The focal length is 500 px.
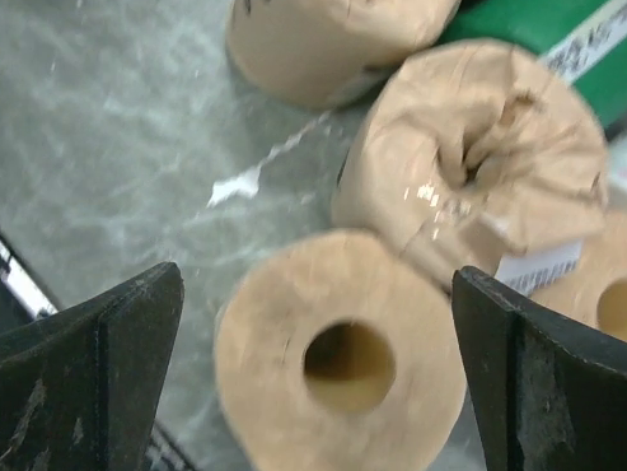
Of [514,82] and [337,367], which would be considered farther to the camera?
[337,367]

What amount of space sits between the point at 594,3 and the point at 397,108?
13.4 centimetres

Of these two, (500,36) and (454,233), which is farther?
(500,36)

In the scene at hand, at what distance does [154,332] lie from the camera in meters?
0.126

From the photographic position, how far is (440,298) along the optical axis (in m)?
0.224

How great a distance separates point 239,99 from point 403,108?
5.67 inches

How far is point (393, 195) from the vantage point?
216 mm

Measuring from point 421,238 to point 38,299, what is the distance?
223 millimetres

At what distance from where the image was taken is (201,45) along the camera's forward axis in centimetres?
32.3

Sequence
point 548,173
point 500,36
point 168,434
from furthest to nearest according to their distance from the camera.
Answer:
point 168,434, point 500,36, point 548,173

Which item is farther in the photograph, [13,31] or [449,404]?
[13,31]

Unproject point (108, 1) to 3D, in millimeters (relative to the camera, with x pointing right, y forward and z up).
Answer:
(-130, 316, 149)

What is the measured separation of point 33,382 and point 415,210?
0.547 feet

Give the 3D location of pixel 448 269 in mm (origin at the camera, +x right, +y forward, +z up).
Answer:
(59, 218, -15)

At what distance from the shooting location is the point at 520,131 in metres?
0.216

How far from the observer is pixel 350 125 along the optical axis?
33.6 cm

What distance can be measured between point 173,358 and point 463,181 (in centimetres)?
19.7

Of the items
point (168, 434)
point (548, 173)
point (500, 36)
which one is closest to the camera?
point (548, 173)

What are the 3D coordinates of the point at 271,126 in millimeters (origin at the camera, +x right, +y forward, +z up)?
(-27, 327, 71)

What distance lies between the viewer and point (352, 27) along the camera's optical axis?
8.33 inches

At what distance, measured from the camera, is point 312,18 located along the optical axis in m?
0.218

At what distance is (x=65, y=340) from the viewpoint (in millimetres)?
88

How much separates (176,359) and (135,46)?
19.7 centimetres
